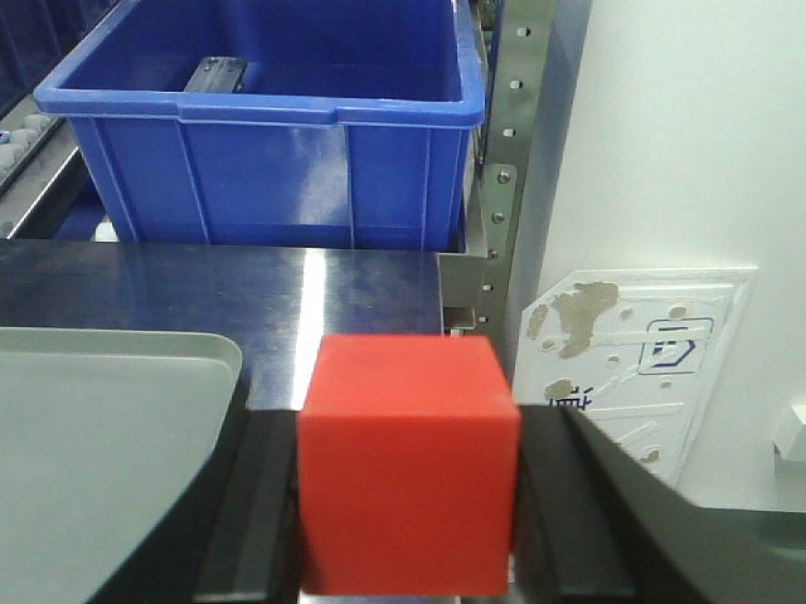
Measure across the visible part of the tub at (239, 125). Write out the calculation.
Real size ≈ 32.2 cm
Opposite edges: (71, 125), (479, 125)
Size in the image = 479 - 71 = 408 px
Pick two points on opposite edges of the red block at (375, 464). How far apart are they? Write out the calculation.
Real size ≈ 3.0 cm
Opposite edges: (299, 464), (516, 464)
Size in the image = 516 - 299 = 217 px
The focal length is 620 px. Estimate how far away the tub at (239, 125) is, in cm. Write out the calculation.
Depth = focal length · real size / size in the image = 620 · 32.2 / 408 = 48.9 cm
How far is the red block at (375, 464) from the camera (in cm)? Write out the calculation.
Depth = focal length · real size / size in the image = 620 · 3.0 / 217 = 8.6 cm
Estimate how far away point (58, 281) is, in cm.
50.3
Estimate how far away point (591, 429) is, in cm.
9.1
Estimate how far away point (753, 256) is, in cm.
81.7
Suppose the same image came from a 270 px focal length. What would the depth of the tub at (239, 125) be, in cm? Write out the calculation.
Depth = focal length · real size / size in the image = 270 · 32.2 / 408 = 21.3 cm
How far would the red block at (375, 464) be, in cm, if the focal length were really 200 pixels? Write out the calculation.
Depth = focal length · real size / size in the image = 200 · 3.0 / 217 = 2.8 cm
